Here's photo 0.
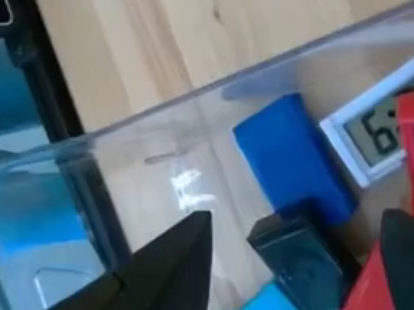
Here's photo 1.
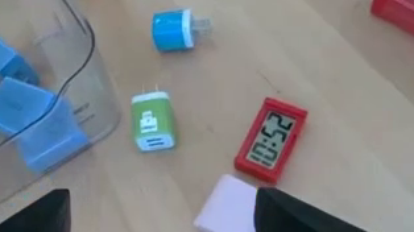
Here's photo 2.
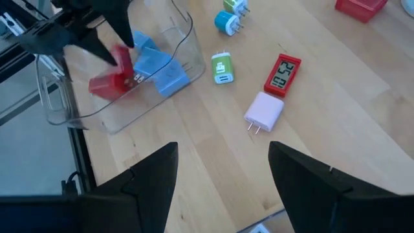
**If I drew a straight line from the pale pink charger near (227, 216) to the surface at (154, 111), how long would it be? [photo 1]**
Roughly 10.2 cm.

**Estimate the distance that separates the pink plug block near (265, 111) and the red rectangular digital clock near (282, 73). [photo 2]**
Roughly 7.4 cm in a straight line.

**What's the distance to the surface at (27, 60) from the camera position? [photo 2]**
Somewhere near 53.0 cm.

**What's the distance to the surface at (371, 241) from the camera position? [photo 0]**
I'd say 21.8 cm.

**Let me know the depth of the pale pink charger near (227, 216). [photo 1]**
31.0 cm from the camera.

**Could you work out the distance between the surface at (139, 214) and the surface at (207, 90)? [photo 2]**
About 31.4 cm.

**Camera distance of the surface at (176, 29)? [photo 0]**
I'd estimate 25.8 cm.

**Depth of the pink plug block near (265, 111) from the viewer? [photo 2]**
The depth is 30.0 cm.

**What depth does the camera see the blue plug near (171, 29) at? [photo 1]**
Looks like 38.8 cm.

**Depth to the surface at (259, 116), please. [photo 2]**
29.9 cm.

